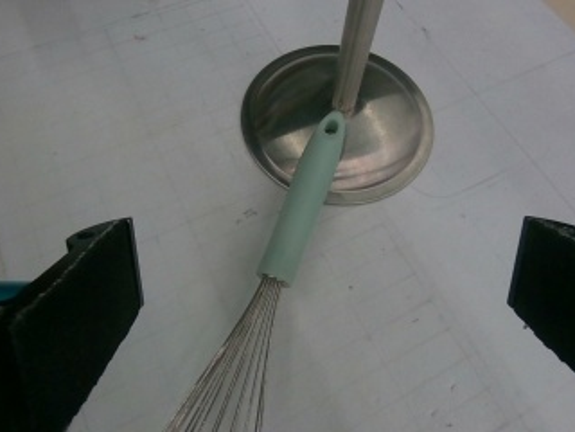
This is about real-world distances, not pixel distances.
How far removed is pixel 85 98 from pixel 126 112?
0.121ft

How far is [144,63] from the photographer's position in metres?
0.315

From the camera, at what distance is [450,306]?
248mm

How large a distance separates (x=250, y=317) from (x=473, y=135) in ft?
0.713

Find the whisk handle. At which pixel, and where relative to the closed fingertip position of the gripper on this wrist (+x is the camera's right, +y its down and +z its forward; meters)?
[302, 206], offset (0.002, -0.012, 0.118)

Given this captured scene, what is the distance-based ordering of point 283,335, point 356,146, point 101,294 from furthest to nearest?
point 356,146 > point 283,335 > point 101,294

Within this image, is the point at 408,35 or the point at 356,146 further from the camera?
the point at 408,35

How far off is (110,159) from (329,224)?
0.534 ft

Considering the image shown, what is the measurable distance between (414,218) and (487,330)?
8.3cm

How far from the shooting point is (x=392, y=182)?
0.923 ft

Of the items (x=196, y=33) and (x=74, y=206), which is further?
(x=196, y=33)

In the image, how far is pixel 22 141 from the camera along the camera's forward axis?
0.924ft

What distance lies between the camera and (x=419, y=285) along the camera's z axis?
253 mm

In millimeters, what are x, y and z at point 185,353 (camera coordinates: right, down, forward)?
(-59, 80, 226)

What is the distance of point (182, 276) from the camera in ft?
0.804

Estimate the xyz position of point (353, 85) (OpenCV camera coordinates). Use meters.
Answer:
(0.044, -0.087, 0.261)

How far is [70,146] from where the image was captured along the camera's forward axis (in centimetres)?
28.1

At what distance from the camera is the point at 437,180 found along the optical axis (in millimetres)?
286
